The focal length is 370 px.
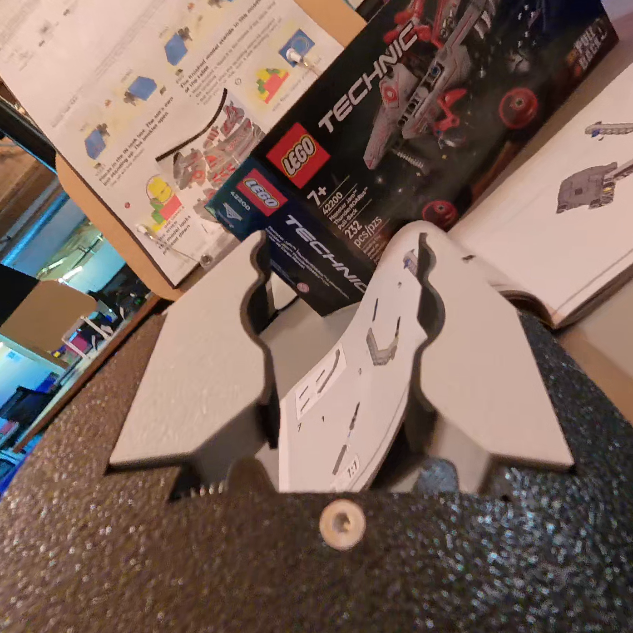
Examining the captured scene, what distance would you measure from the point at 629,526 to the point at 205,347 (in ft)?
0.27

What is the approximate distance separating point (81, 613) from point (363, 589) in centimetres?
3.3

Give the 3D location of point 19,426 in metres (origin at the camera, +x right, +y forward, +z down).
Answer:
(-3.116, 4.340, 1.086)

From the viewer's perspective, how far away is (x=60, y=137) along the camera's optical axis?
1.316 ft

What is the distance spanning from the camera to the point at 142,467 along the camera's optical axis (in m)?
0.07

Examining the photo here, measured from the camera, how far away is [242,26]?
0.34m

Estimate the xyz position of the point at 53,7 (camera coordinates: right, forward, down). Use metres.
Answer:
(-0.296, 0.397, -0.353)

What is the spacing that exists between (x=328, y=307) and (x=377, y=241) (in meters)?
0.09

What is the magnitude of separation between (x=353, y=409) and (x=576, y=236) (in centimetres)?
14.9

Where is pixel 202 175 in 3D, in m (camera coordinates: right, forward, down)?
(-0.112, 0.360, -0.145)

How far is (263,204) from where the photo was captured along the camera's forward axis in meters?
0.25

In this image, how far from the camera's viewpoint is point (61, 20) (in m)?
0.39

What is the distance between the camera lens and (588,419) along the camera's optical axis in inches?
2.64

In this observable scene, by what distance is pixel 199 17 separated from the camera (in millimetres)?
347

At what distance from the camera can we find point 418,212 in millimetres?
254

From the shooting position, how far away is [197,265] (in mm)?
374

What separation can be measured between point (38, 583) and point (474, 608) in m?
0.06
